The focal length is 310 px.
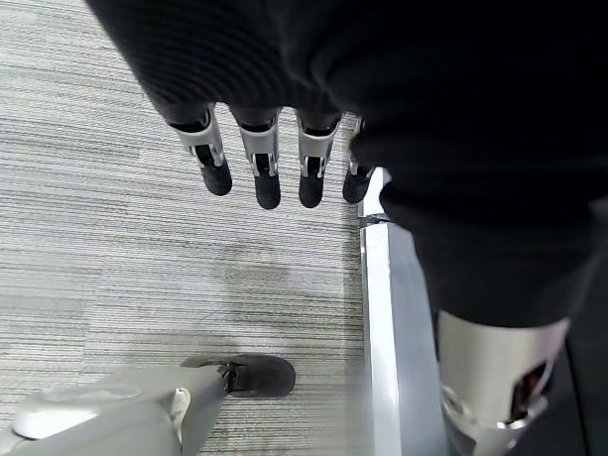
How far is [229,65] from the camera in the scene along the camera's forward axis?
7.2 centimetres

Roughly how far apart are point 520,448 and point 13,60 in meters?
0.988

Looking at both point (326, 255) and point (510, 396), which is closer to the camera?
point (510, 396)

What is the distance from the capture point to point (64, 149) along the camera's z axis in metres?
0.549

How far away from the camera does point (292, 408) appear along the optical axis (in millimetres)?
481

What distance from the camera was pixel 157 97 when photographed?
89 mm

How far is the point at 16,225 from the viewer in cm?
50.4

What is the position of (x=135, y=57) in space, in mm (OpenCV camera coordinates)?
(-38, -38, 73)

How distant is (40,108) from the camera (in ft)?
1.845

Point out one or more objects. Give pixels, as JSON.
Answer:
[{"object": "floor", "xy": [104, 239]}]

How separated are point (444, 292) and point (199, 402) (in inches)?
9.55

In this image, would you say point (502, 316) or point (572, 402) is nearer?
point (502, 316)

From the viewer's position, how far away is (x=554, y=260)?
0.176 ft

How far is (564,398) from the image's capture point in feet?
1.236

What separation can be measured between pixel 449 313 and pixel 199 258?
0.505m

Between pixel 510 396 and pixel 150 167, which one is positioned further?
pixel 150 167

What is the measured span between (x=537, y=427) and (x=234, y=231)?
0.509m

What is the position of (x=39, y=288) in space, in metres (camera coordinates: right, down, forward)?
(-0.408, 0.095, 0.482)
